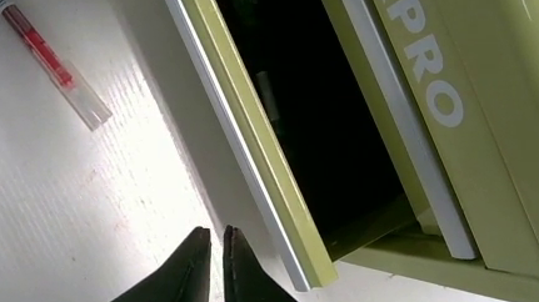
Align with the thin red pen at (x=71, y=85): left or right?
left
How far forward along the gripper's axis does the thin red pen at (x=71, y=85) sit relative to the gripper's fingertips?
145 mm
